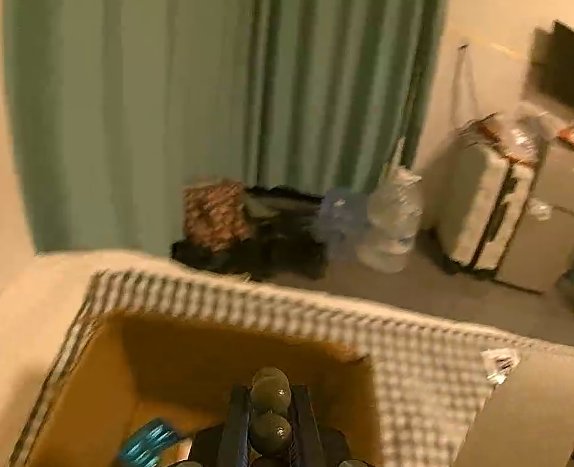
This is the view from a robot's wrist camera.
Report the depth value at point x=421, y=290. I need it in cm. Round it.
Point x=421, y=290 sits about 154cm away.
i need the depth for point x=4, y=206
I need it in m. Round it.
About 0.40m from the camera.
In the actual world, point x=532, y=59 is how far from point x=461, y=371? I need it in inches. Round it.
Roughly 70in.
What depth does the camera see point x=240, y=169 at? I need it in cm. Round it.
I'd say 196cm.
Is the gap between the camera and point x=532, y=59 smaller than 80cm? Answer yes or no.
No.
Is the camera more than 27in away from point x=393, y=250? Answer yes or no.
Yes.
